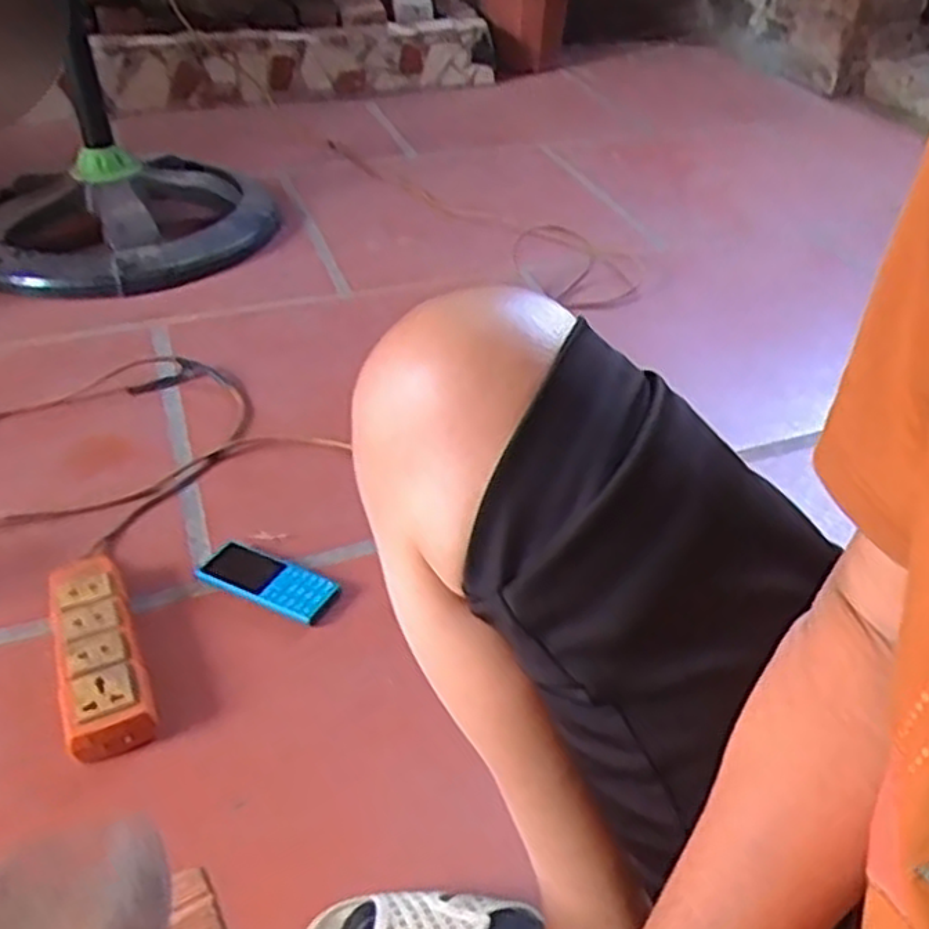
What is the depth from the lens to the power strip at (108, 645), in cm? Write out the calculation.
Edge pixels: (72, 561), (117, 756)
True span across the view ≈ 16.3 cm
Apparent span = √((117 − 72)² + (756 − 561)²) = 200 px
Focal length ≈ 910 px
Distance from the camera = focal length × true span ÷ apparent span = 910 × 16.3 ÷ 200 = 74.2 cm
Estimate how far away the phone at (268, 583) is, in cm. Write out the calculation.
Edge pixels: (210, 556), (329, 606)
True span across the view ≈ 11.8 cm
Apparent span = √((329 − 210)² + (606 − 556)²) = 129 px
Distance from the camera = focal length × true span ÷ apparent span = 910 × 11.8 ÷ 129 = 83.2 cm
